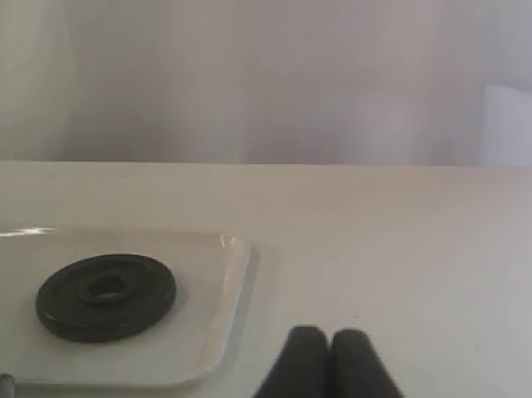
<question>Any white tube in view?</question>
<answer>no</answer>
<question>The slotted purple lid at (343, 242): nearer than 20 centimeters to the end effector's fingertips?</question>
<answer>I don't see the slotted purple lid anywhere in the frame.</answer>
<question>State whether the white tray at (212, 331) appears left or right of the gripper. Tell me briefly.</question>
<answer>To grasp the white tray at (212, 331), the jaws have to slide left.</answer>
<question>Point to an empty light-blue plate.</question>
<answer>This image doesn't seem to have an empty light-blue plate in it.</answer>
